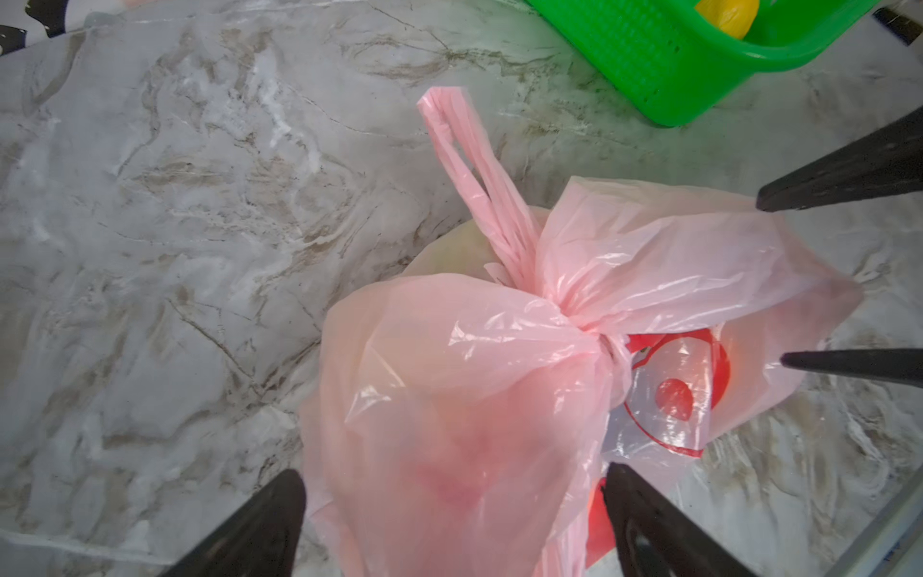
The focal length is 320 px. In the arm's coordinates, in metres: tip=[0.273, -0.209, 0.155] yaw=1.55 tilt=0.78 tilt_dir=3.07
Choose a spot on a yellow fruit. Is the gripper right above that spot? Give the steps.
Yellow fruit: at (735, 17)
Where the gripper would land: (442, 447)
Gap right in the image ≈ 0.260 m
Gap up in the image ≈ 0.335 m
Image right, in the arm's axes = (cos(yaw), sin(yaw)) = (cos(1.55), sin(1.55)) = (0.021, 1.000)
Image up, in the arm's axes = (-sin(yaw), cos(yaw)) = (-1.000, 0.021)
Move = gap right × image right + gap up × image up = 0.260 × (0.021, 1.000) + 0.335 × (-1.000, 0.021) = (-0.330, 0.267) m
New position = tip + move = (0.273, -0.209) + (-0.330, 0.267) = (-0.057, 0.058) m
Distance to move = √((-0.330)² + 0.267²) = 0.424 m
Lined up (within 0.02 m)? 0.424 ≥ 0.02, so no
